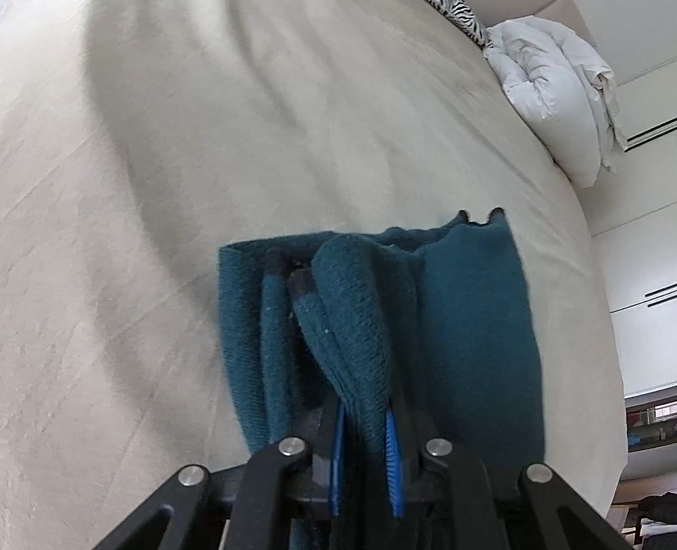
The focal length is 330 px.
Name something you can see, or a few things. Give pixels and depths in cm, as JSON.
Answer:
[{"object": "cream bed sheet", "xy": [144, 193], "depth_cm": 12.9}]

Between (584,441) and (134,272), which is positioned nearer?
(134,272)

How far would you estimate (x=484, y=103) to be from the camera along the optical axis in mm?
625

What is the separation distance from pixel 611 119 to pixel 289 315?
1401mm

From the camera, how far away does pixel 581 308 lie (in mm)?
588

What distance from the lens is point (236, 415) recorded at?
0.406 feet

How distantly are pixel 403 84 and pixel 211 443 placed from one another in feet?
1.333

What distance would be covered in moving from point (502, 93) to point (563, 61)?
28.9 cm

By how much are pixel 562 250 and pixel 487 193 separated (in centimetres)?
35.2

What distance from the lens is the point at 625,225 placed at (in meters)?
1.406

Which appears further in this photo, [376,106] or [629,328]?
[629,328]

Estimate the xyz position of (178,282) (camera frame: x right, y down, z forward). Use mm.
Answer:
(-67, 2, 128)

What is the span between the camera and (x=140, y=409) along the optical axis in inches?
3.97

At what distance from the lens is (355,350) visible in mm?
107

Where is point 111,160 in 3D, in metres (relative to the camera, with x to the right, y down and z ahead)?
(-0.106, -0.054, 0.121)

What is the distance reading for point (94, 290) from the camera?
10.4 centimetres

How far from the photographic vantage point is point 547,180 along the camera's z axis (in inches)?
30.15

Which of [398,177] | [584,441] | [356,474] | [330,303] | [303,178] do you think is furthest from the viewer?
[584,441]
